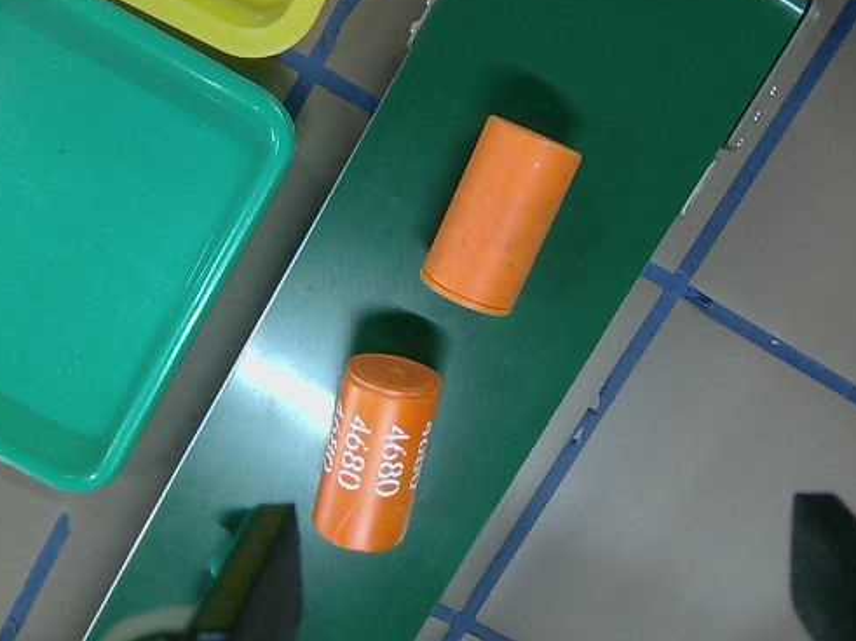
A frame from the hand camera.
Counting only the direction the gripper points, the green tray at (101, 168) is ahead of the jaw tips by 291 millimeters.
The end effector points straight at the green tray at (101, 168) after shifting 219 millimeters left and 57 millimeters up.
